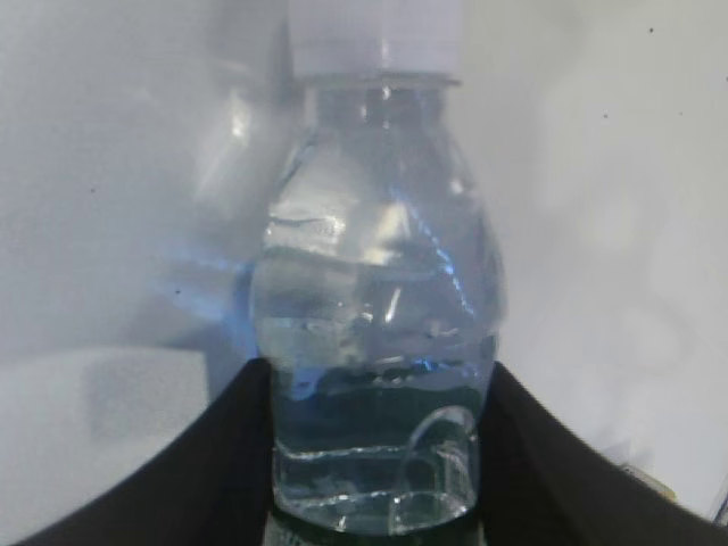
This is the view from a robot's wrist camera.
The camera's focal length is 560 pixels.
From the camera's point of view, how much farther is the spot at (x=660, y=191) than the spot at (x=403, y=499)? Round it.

Just about 10 centimetres.

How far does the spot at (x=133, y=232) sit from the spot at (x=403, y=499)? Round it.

Just about 8 centimetres.

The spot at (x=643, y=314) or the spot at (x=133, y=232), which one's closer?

I'd say the spot at (x=133, y=232).

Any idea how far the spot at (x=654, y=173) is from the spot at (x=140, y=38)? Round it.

It comes to 17 centimetres.

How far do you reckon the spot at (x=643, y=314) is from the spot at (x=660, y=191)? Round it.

5 centimetres or so.

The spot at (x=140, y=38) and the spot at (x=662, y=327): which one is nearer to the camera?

I'd say the spot at (x=140, y=38).

